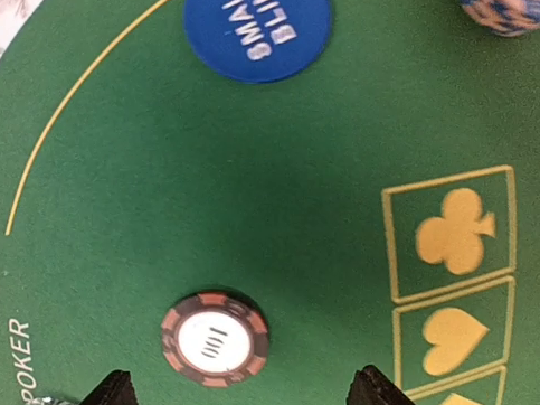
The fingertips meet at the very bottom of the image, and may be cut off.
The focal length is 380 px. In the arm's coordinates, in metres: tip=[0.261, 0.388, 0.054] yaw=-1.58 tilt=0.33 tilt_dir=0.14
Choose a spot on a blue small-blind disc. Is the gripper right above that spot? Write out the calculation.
Blue small-blind disc: pixel (256, 11)
Where the gripper would land: (247, 328)
Gap right in the image ≈ 0.005 m
Gap up in the image ≈ 0.109 m
Image right, in the arm's axes = (cos(yaw), sin(yaw)) = (cos(-1.58), sin(-1.58)) = (-0.009, -1.000)
Image up, in the arm's axes = (-sin(yaw), cos(yaw)) = (1.000, -0.009)
Move = gap right × image right + gap up × image up = 0.005 × (-0.009, -1.000) + 0.109 × (1.000, -0.009) = (0.109, -0.006) m
Target = tip + move = (0.261, 0.388) + (0.109, -0.006) = (0.370, 0.382) m
Length of the move = √(0.109² + (-0.006)²) = 0.109 m
Lined up (within 0.02 m)? 0.109 ≥ 0.02, so no
